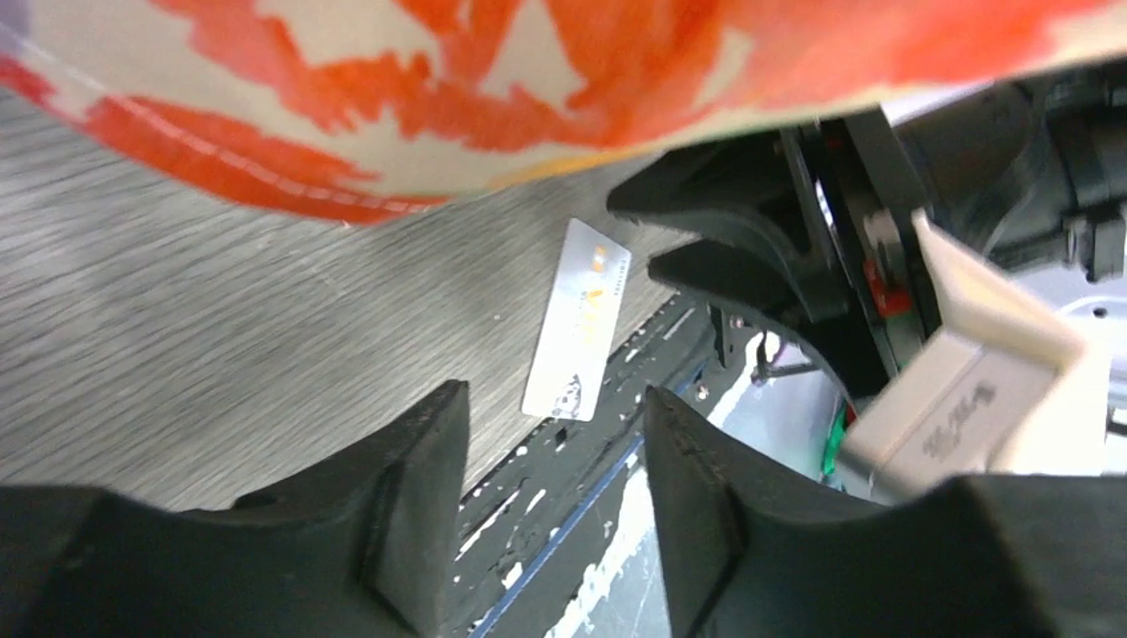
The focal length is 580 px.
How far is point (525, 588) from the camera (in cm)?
25.9
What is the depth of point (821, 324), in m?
0.197
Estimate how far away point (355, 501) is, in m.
0.069
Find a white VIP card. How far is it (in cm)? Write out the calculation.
Pixel: (585, 302)
Endpoints: (556, 416), (602, 236)
Size in pixels = √((602 - 556)² + (416 - 236)²) = 186 px
True size ≈ 8.5 cm
Distance = focal length · true size / size in pixels = 580 · 8.5 / 186 = 26.5 cm
